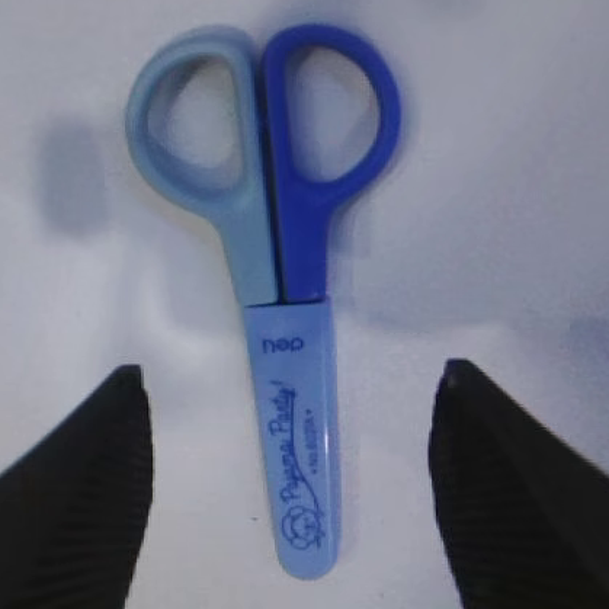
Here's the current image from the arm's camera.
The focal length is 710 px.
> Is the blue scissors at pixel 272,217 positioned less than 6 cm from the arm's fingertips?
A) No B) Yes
B
